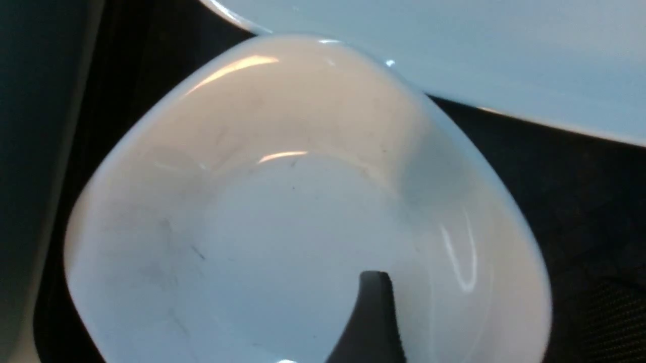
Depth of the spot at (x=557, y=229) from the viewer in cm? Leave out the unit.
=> 12.8
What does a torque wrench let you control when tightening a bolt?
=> The tightening force, or torque
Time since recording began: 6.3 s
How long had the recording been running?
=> It had been running for 6.3 seconds.
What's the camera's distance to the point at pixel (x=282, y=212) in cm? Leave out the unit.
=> 14.4
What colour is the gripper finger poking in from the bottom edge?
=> The gripper finger is dark grey or black.
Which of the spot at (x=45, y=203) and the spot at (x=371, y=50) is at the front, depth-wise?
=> spot at (x=371, y=50)
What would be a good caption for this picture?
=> A close-up of a glossy white dish with rounded corners, next to part of another pale dish on a dark surface.
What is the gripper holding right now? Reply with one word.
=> Nothing
